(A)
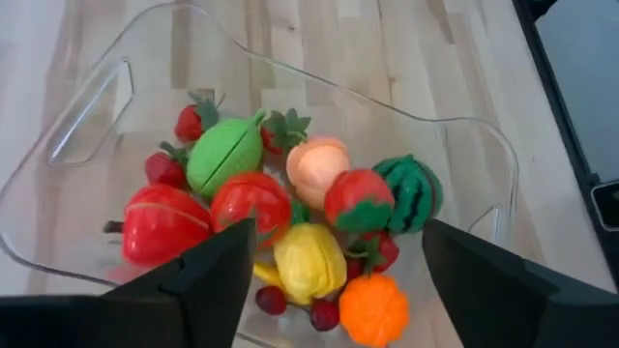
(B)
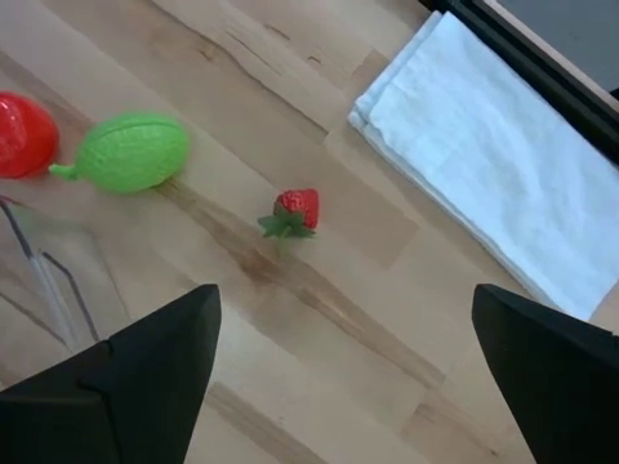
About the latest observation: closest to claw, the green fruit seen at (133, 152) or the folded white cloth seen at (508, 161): the green fruit
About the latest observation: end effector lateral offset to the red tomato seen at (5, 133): 0.20 m left
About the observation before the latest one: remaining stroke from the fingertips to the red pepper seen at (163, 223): 0.08 m
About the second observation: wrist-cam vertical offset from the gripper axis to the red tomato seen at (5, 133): 0.02 m up
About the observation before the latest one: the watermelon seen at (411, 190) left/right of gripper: right
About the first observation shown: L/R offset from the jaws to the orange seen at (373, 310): 0.03 m right
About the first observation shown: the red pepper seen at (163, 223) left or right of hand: left
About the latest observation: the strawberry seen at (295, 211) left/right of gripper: left
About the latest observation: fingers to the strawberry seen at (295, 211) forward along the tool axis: 0.17 m
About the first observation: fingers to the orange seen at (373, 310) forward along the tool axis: 0.08 m
